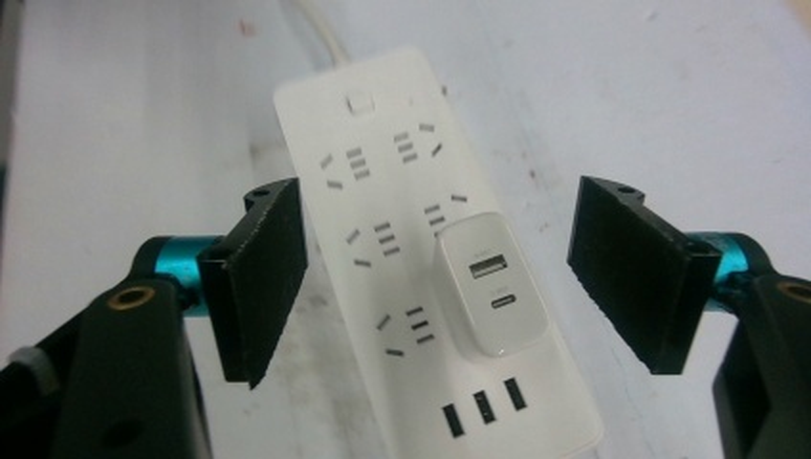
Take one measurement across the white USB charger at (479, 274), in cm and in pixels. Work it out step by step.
True size ≈ 4.6 cm
Edge pixels: (459, 223), (511, 353)
Size in pixels = √((511 − 459)² + (353 − 223)²) = 140 px
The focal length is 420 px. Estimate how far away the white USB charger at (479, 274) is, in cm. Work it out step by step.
Distance = focal length × true size ÷ size in pixels = 420 × 4.6 ÷ 140 = 13.8 cm
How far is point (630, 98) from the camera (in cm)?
25.6
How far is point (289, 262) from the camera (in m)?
0.10
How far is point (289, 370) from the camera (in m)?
0.20
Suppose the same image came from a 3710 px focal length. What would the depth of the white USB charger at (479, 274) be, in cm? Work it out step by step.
Distance = focal length × true size ÷ size in pixels = 3710 × 4.6 ÷ 140 = 121.9 cm
